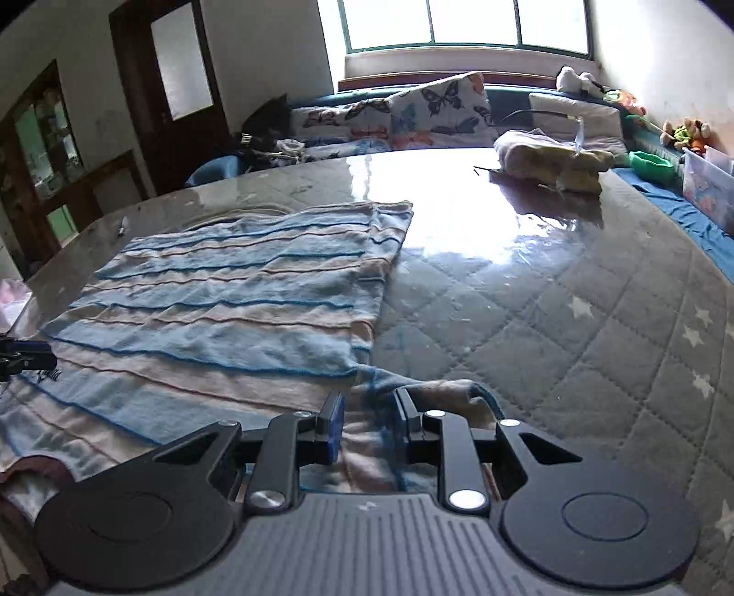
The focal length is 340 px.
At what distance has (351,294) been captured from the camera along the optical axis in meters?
0.243

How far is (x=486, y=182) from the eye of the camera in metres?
0.401

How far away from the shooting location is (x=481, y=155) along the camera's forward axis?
0.499 m

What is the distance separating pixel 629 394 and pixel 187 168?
2998mm

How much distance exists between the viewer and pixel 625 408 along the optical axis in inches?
5.69

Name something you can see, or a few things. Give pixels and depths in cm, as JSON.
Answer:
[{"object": "folded beige garment", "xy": [550, 158], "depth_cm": 35.2}, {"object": "shirt", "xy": [238, 303], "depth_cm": 25.9}]

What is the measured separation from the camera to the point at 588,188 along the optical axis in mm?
345

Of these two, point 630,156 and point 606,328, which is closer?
point 606,328

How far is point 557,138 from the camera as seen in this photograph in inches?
59.17

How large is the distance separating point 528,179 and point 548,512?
43.1 cm

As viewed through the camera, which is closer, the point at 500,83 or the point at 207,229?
the point at 207,229

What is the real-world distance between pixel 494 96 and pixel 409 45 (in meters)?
1.082

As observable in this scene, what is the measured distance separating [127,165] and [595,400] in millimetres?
3162

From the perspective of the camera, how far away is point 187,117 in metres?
2.079

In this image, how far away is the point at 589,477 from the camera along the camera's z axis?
0.179ft

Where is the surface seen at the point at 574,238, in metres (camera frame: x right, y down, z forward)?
(0.199, -0.076, 0.277)

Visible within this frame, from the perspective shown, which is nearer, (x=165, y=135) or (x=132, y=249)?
(x=132, y=249)

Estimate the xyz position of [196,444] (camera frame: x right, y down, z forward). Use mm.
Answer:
(-44, 33, 76)
